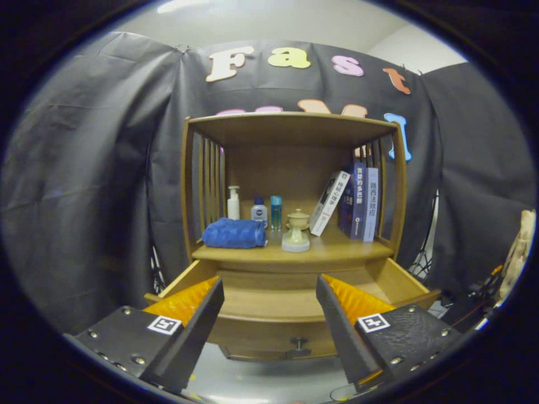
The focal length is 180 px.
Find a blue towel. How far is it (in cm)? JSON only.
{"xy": [229, 233], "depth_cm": 47.1}
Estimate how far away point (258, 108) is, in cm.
71.9
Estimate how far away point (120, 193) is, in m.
0.56
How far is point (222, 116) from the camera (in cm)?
38.1
